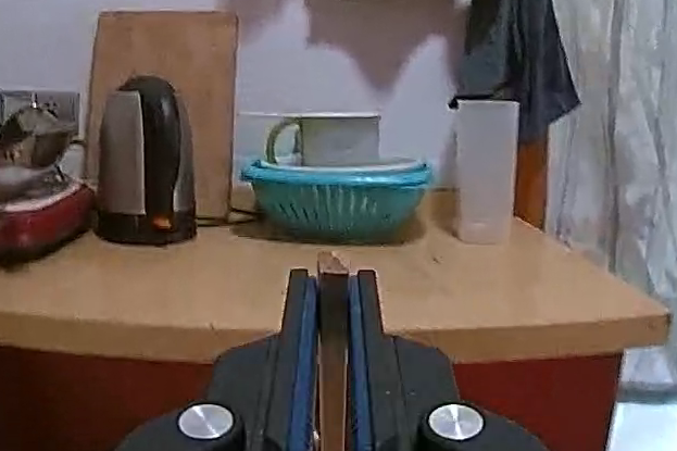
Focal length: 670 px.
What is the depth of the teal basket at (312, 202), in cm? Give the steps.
Physical size: about 22.8 cm
Edges: (256, 200), (419, 203)
Size in pixels = sqrt((419 - 256)^2 + (203 - 200)^2) = 163 px
Depth = focal length * physical size / size in pixels = 670 * 22.8 / 163 = 93.7 cm
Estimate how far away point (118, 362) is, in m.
0.605
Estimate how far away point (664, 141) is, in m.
1.409
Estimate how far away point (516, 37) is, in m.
1.068
